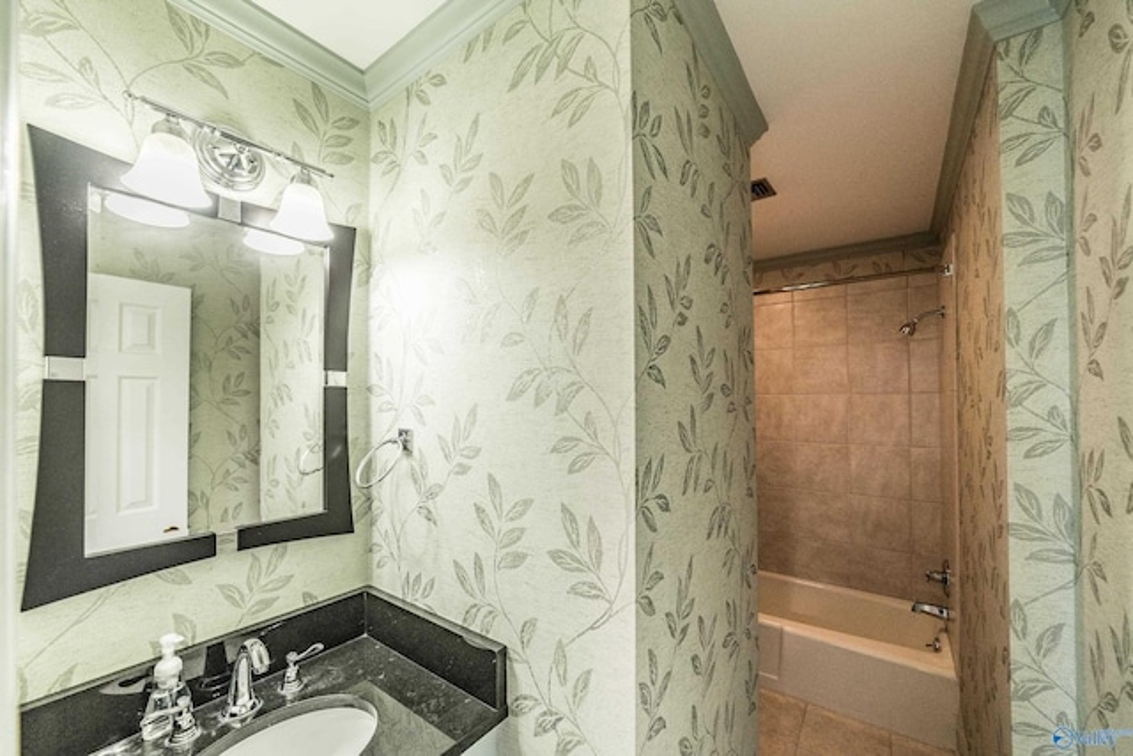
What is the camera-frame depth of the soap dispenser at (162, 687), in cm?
86.2
